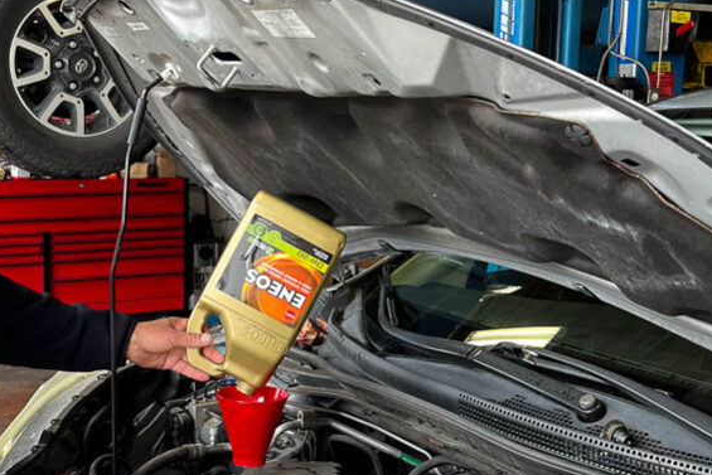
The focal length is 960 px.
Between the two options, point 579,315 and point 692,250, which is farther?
point 579,315

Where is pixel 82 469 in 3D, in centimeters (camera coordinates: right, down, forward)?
(-58, 49, 204)

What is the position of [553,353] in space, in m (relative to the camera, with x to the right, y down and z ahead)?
(0.40, 0.24, 1.96)

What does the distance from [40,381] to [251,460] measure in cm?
387

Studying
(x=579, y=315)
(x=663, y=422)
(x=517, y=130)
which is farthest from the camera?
(x=579, y=315)

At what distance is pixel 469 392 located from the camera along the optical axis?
1.97 meters

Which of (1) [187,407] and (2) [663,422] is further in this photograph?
(1) [187,407]

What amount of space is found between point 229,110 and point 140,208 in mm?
4391

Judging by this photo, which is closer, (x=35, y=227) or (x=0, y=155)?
(x=0, y=155)

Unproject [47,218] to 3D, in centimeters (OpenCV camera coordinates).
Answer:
(-184, -11, 576)

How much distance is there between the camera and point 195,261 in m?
6.32

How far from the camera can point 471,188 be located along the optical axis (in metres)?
1.58

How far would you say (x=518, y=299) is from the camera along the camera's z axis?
2295mm

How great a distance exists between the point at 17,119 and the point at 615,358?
252 centimetres

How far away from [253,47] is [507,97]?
433 millimetres

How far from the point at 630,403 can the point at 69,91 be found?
269cm

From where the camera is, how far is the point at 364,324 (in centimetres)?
229

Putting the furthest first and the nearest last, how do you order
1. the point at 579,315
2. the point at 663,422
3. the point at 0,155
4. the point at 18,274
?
the point at 18,274, the point at 0,155, the point at 579,315, the point at 663,422

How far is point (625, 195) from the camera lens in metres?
1.32

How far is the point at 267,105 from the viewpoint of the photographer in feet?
5.61

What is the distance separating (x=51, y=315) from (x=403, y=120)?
779mm

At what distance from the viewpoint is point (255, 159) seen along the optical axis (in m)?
1.90

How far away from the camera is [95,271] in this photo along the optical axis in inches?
236
